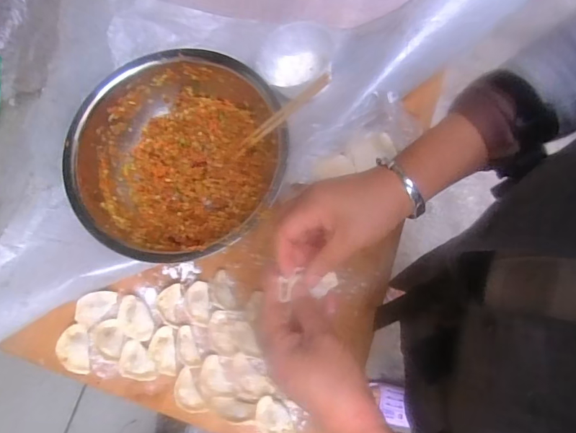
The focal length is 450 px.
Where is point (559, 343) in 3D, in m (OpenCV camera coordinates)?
(0.131, 0.061, 0.216)

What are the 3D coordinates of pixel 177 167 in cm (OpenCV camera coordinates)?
(-15.9, -7.0, 64.3)

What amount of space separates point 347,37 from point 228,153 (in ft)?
0.827

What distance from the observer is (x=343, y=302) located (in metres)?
0.589

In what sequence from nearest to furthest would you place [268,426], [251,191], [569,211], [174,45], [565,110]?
[569,211]
[565,110]
[268,426]
[251,191]
[174,45]

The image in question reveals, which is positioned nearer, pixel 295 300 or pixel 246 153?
pixel 295 300

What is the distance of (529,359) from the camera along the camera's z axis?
0.230 m

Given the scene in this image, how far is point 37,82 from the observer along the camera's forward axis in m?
0.558

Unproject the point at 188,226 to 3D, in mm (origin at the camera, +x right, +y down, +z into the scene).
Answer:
(-131, 14, 587)

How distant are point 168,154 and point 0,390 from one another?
0.425m

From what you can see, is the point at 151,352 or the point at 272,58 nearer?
the point at 151,352

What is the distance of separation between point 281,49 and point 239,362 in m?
0.440

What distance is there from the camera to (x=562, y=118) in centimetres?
36.6

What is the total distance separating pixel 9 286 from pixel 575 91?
64.2 centimetres

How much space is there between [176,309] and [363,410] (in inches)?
13.40

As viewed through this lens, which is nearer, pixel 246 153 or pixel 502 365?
pixel 502 365

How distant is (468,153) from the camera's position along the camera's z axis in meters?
0.367

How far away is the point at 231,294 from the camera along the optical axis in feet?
1.940

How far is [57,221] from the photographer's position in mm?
611

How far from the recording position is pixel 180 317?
1.972ft

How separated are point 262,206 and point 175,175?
0.174 metres

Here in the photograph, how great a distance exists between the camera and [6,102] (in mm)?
521

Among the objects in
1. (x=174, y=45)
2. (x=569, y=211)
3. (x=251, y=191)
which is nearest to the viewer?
(x=569, y=211)
